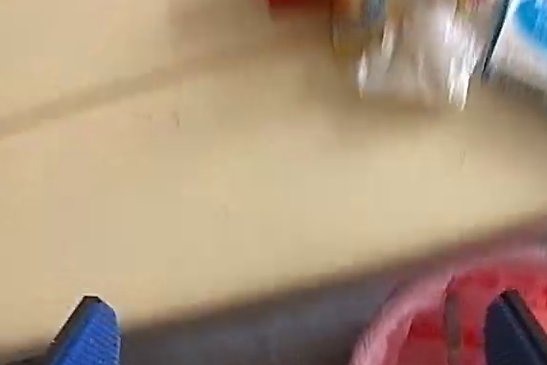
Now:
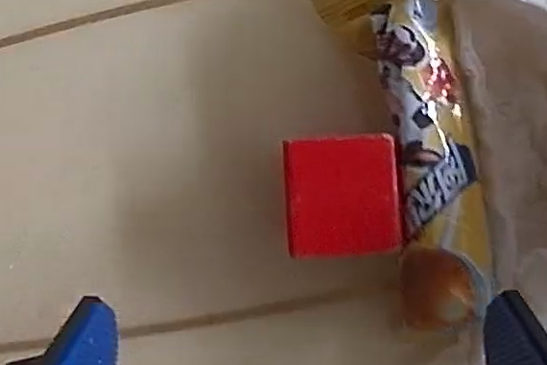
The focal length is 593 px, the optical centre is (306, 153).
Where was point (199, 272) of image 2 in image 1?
[216, 33]
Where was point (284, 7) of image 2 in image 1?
out of view
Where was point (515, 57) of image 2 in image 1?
out of view
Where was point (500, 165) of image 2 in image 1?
out of view
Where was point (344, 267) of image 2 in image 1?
[301, 23]
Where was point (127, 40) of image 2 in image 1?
out of view
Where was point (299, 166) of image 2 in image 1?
out of view
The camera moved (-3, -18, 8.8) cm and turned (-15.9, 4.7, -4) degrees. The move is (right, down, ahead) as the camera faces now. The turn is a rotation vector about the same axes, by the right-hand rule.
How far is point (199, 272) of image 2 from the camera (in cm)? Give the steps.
Match in image 1: (216, 33)
Lens distortion: small
Corrected for the turn = (216, 33) rotated by (15.9, -4.7, 4) degrees = (169, -166)
Disparity in y = -166 - 272 = -438 px
Pixels from centre = -166 - 153 = -319 px
Depth = (focal length * move down - pixels from centre * move ahead) / disparity = (593 * (-18) - (-319) * 8.8) / (-438) = (-10674 - (-2807.2)) / (-438) = -7866.8 / (-438) = 18.0 cm
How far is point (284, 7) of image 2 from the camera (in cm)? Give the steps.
Match in image 1: out of view, so can't triangulate
Estimated depth ≈ 17.9 cm
